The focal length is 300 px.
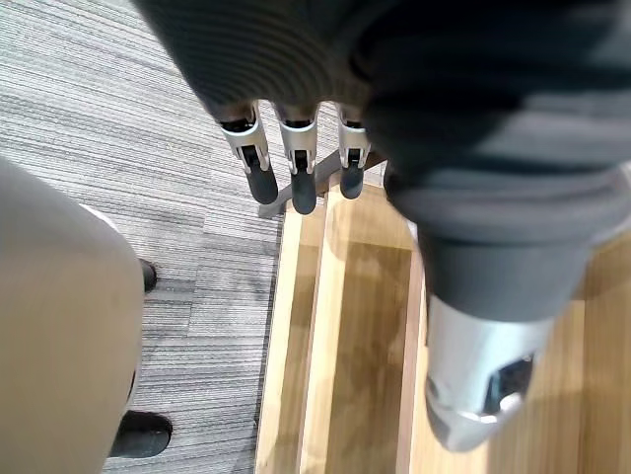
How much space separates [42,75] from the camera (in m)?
0.45

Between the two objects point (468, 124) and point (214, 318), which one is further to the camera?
point (214, 318)

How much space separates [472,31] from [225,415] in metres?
0.62

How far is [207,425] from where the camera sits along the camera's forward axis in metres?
0.51

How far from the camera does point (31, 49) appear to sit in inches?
17.43

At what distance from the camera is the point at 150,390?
47.7 cm

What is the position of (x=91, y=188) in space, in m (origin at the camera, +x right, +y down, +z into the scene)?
(-0.363, -0.090, 0.460)

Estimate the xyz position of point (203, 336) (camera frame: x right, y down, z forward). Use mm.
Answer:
(-209, 157, 513)

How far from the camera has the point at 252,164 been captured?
145 millimetres

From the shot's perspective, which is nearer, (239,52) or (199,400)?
(239,52)

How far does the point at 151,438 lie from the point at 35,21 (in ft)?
2.22

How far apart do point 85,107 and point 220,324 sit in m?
0.41

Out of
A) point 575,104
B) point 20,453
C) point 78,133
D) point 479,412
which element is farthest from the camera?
point 78,133

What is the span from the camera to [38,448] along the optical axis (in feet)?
0.37

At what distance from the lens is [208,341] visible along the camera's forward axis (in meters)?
0.52

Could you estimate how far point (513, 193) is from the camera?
1.66 inches

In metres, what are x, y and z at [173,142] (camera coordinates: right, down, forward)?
(-0.260, -0.177, 0.509)

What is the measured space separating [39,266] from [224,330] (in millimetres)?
435

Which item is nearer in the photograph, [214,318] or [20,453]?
[20,453]

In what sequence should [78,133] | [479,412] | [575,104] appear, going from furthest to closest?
[78,133] > [479,412] > [575,104]

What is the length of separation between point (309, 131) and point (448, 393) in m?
0.11

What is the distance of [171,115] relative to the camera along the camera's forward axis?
0.51m

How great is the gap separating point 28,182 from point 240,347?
0.46m
